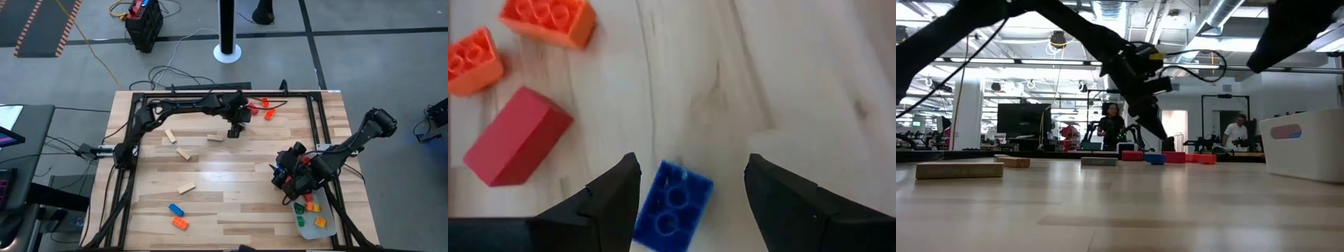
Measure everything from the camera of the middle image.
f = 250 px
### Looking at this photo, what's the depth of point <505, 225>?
Approximately 3.5 centimeters.

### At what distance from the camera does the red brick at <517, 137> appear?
It's about 15.5 centimeters away.

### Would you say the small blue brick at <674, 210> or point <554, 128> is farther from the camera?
Probably point <554, 128>.

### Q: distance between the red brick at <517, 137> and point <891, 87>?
They're about 23.7 centimeters apart.

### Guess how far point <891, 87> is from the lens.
The depth is 16.1 centimeters.

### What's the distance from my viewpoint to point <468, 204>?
I'd say 18.2 centimeters.

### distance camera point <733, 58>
I'd say 17.8 centimeters.

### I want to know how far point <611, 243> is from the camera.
7.0 centimeters or so.

